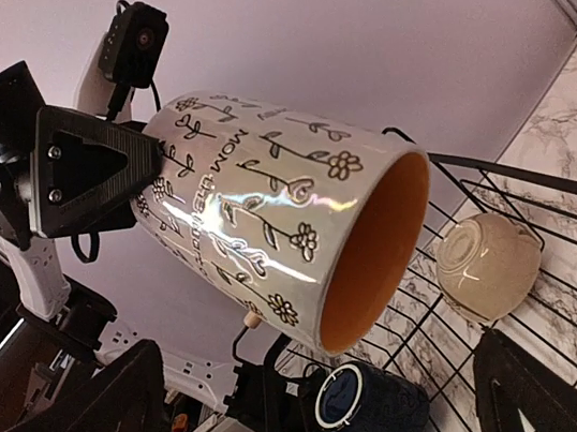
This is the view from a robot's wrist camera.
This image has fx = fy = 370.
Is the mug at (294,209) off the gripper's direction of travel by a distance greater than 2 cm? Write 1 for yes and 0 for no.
1

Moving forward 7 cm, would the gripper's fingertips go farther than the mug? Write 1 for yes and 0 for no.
1

